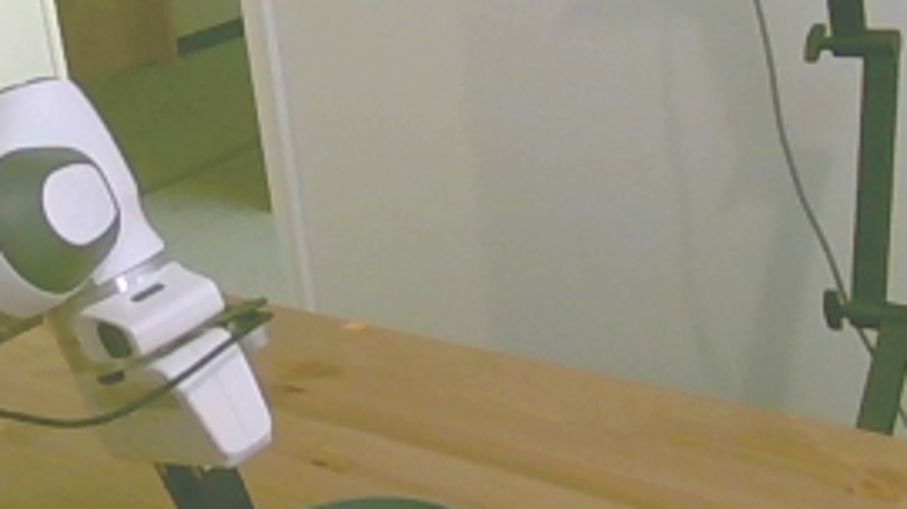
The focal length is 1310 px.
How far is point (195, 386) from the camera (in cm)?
75.4
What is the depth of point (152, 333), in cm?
75.7
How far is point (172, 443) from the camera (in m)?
0.81
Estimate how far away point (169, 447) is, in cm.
81.9
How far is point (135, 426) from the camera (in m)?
0.85
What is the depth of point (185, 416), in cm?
77.7
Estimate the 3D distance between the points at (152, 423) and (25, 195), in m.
0.20
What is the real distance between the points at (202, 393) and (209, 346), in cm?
2.8
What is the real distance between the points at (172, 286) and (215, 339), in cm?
4.8
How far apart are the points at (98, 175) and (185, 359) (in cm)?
11.9
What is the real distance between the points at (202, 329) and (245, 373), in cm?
3.8
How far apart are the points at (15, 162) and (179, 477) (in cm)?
26.0
